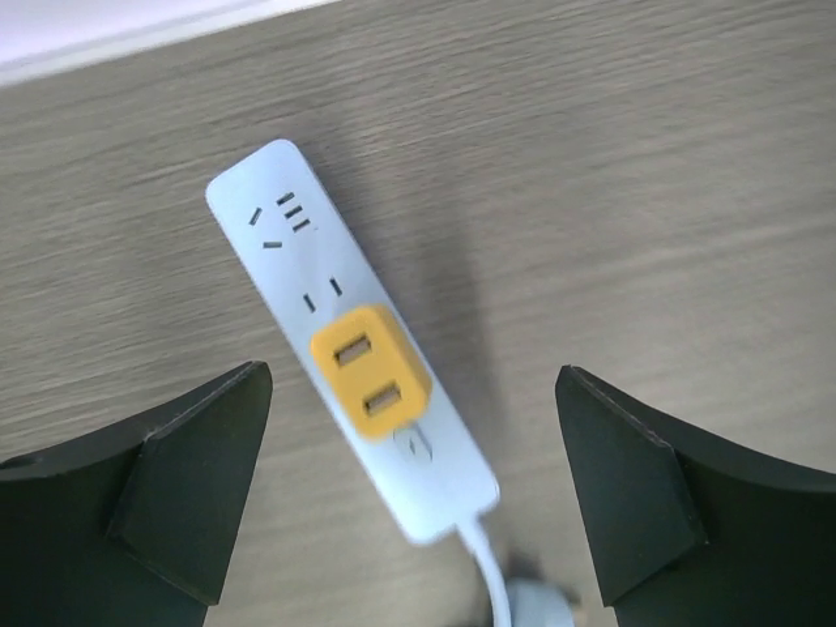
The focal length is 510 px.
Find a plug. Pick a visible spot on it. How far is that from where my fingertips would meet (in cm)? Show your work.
Where the fingertips would meet: pixel (410, 374), depth ≈ 14.9 cm
Plug: pixel (369, 372), depth ≈ 16.0 cm
Ahead = object depth − fingertip depth = 16.0 − 14.9 = 1.1 cm
Right of the fingertips ≈ -1.3 cm
Down from the fingertips ≈ 0.1 cm
Distance = √(ahead² + right² + down²) = √(1.1² + (-1.3)² + 0.1²) = 1.7 cm
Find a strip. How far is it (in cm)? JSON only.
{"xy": [276, 235], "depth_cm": 20.7}
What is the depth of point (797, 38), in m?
0.225
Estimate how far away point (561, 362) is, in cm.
23.1
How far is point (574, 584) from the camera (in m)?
0.232
